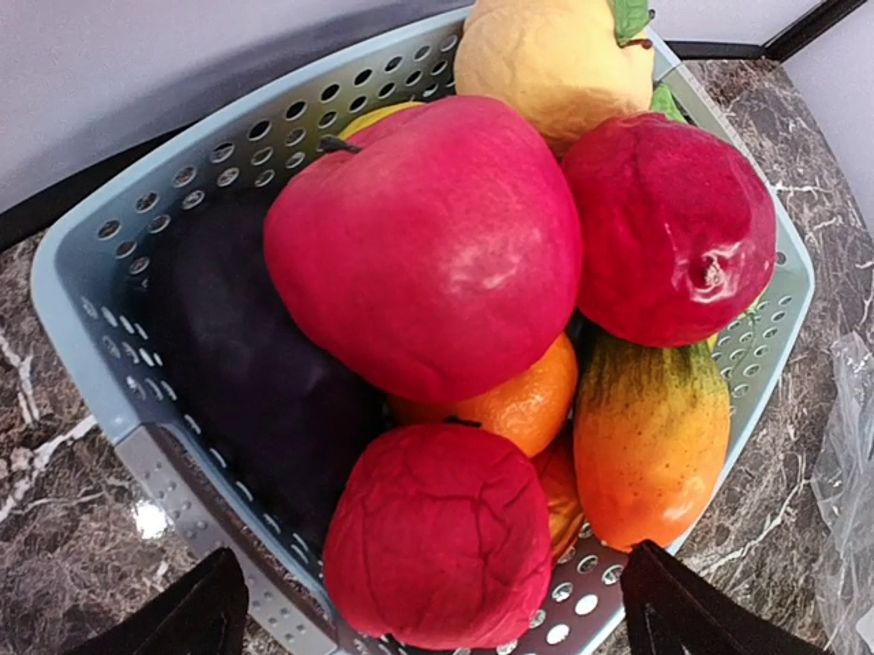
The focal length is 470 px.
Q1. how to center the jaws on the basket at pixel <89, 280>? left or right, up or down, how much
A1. left: 4in; up: 2in

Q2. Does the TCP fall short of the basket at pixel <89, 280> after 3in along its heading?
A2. no

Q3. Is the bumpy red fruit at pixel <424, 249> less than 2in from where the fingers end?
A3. no

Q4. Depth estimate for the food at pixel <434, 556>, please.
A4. 4in

